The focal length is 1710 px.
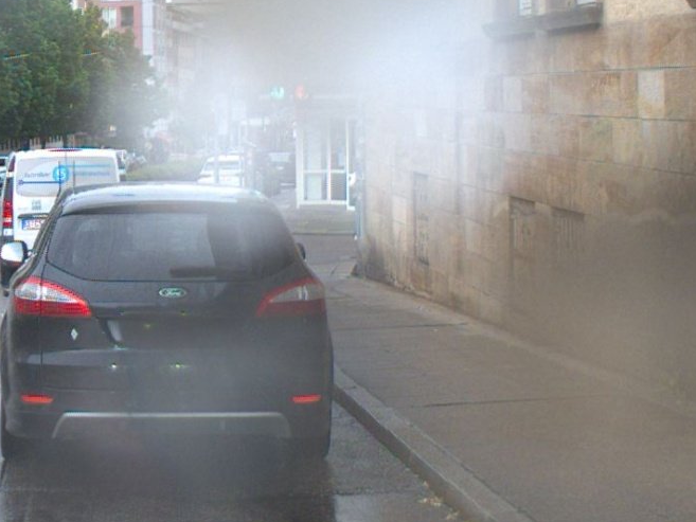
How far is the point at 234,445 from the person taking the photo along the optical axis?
27.7 feet

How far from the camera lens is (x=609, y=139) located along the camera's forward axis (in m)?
12.3

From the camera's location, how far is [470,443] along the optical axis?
30.4ft

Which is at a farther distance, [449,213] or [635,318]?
[449,213]

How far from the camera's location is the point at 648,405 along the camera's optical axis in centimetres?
1031

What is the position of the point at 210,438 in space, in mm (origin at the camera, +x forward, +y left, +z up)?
(8396, 676, -828)

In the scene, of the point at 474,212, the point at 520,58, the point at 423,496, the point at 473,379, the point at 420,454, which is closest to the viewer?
the point at 423,496

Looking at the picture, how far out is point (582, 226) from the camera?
1334 centimetres

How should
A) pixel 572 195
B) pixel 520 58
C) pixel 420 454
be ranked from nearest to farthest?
1. pixel 420 454
2. pixel 572 195
3. pixel 520 58

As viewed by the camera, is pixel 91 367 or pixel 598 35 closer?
pixel 91 367

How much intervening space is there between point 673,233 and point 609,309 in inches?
58.4

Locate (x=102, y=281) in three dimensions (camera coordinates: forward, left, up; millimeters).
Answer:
(8351, 1205, -96)

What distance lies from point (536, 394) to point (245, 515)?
3200mm

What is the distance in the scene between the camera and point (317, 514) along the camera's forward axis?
836 centimetres

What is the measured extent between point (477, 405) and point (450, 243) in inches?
281

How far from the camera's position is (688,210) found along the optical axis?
10.9 meters

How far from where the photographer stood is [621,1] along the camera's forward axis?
1207 cm

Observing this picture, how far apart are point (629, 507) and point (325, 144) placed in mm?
35094

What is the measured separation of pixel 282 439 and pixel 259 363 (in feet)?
1.24

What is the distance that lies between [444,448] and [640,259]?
304cm

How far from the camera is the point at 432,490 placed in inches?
339

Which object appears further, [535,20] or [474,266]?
[474,266]

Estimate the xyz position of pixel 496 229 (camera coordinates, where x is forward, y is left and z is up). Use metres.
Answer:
(15.84, -1.33, 0.28)
